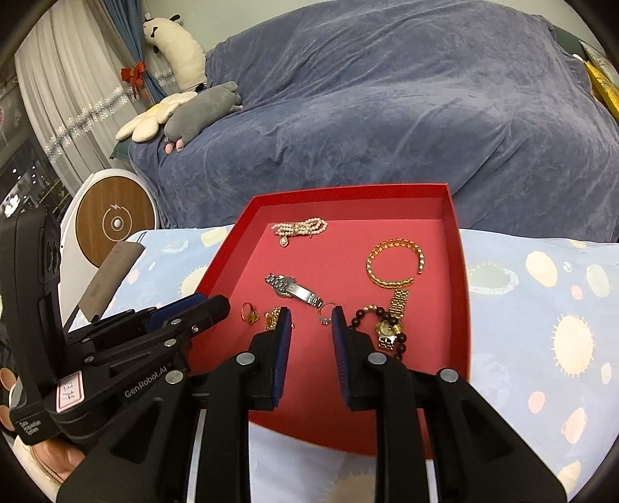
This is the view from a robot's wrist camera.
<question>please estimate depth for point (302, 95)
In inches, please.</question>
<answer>33.5 inches</answer>
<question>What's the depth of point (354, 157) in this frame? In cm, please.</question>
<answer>62.3 centimeters</answer>
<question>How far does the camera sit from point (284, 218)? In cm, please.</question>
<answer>31.7 centimeters</answer>
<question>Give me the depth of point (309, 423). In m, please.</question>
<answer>0.153 meters</answer>
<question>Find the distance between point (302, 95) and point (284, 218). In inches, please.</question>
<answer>32.0 inches</answer>
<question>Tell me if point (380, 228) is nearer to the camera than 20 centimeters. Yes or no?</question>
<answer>No</answer>
